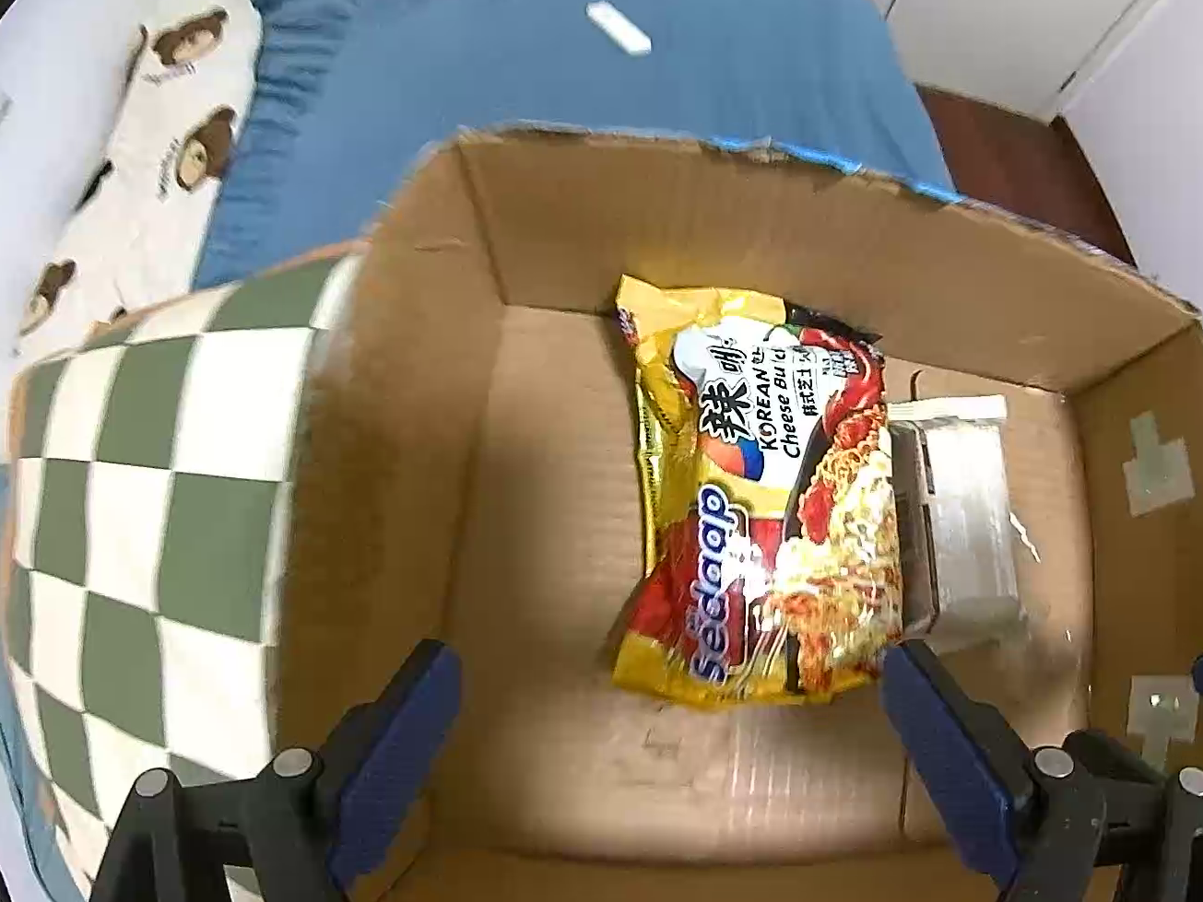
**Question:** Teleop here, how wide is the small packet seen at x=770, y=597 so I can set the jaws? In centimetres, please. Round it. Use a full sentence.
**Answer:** From the image, the width of the small packet seen at x=770, y=597 is estimated at 10cm.

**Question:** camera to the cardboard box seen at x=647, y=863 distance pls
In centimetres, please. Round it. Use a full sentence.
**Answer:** The scene depth at the cardboard box seen at x=647, y=863 is 19cm.

